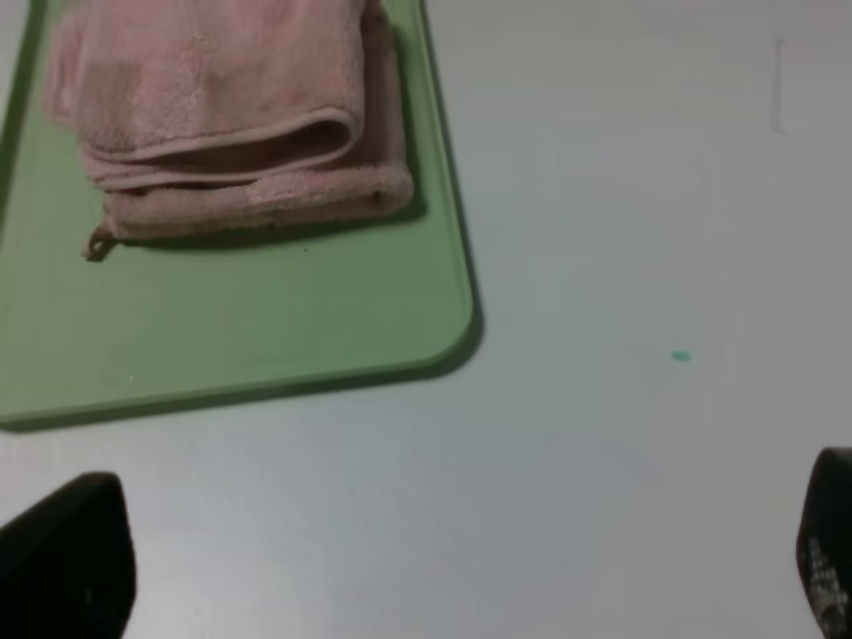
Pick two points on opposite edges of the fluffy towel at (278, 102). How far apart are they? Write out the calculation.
Physical size ≈ 17.7 cm
Opposite edges: (75, 127), (399, 88)
Apparent size = √((399 - 75)² + (127 - 88)²) = 326 px
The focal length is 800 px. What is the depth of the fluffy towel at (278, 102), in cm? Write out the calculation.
Depth = focal length · physical size / apparent size = 800 · 17.7 / 326 = 43.4 cm
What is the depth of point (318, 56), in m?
0.42
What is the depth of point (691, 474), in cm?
37.6
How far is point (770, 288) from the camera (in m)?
0.43
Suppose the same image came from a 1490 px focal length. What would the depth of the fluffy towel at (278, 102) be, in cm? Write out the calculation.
Depth = focal length · physical size / apparent size = 1490 · 17.7 / 326 = 80.9 cm
